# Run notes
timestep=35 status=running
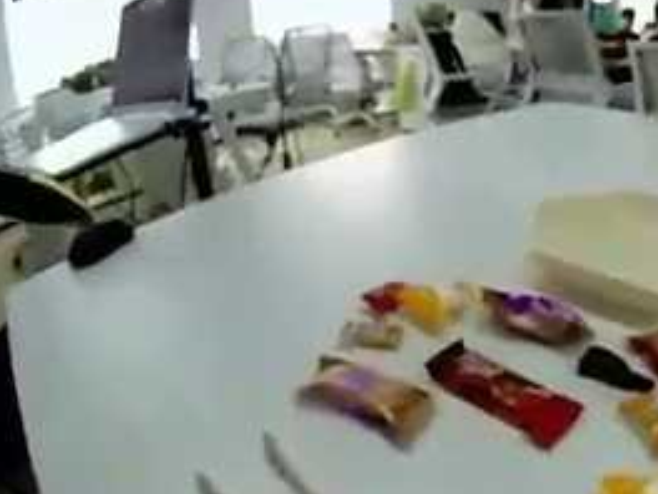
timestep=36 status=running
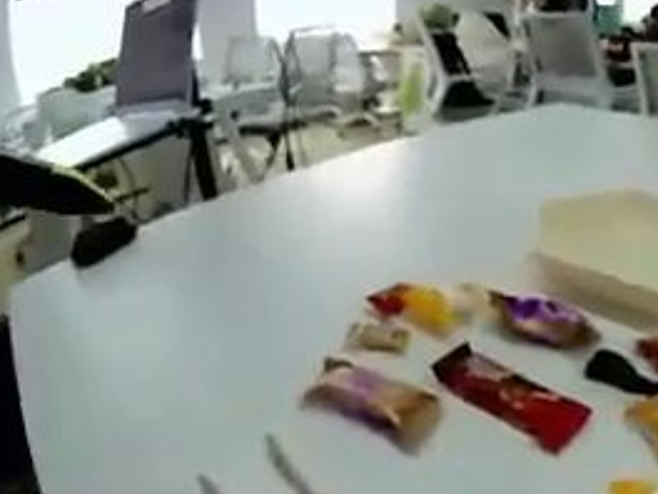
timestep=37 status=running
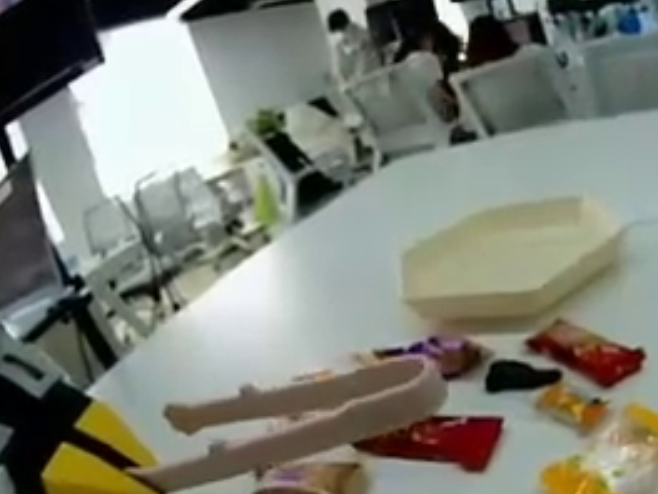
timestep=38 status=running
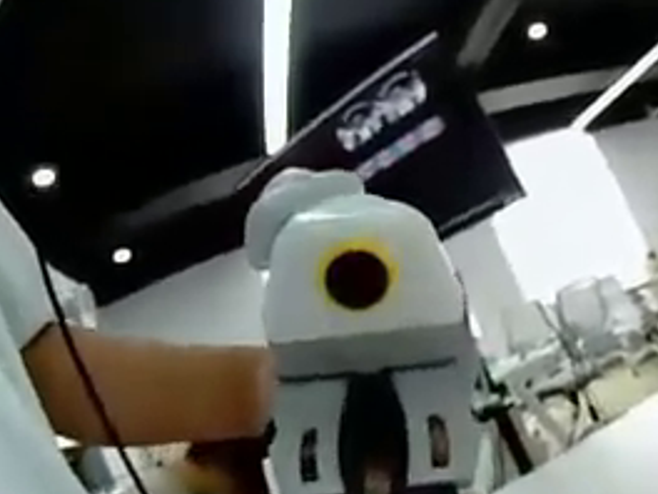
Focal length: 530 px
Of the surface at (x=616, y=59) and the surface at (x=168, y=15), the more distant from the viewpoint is the surface at (x=616, y=59).
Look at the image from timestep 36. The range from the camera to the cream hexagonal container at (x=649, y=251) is forty-one centimetres.
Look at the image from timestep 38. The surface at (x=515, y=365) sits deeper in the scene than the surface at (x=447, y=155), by one hundred thirty-three centimetres.
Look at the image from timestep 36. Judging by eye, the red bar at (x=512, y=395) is twenty-seven centimetres from the camera.
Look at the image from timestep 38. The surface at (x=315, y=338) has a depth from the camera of twenty centimetres.
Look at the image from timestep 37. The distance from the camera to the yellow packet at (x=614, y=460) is twenty centimetres.
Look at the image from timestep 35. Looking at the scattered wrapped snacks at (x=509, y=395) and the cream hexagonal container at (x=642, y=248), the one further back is the cream hexagonal container.
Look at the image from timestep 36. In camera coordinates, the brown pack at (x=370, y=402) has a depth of twenty-eight centimetres.
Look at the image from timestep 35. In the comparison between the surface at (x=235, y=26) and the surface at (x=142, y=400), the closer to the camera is the surface at (x=142, y=400).
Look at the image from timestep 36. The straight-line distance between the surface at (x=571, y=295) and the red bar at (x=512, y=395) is fourteen centimetres.
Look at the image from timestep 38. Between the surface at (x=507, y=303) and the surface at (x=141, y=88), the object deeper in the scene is the surface at (x=507, y=303).
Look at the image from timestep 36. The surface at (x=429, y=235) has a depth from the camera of fifty-two centimetres.
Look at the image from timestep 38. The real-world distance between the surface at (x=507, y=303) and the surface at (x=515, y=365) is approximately two hundred seventy-eight centimetres.
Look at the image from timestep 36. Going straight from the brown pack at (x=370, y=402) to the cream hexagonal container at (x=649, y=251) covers thirty-one centimetres.
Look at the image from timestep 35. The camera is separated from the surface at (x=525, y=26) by two hundred fourteen centimetres.
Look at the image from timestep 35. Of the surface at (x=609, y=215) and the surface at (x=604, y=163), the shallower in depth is the surface at (x=609, y=215).
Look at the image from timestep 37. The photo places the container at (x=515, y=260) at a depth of forty-seven centimetres.
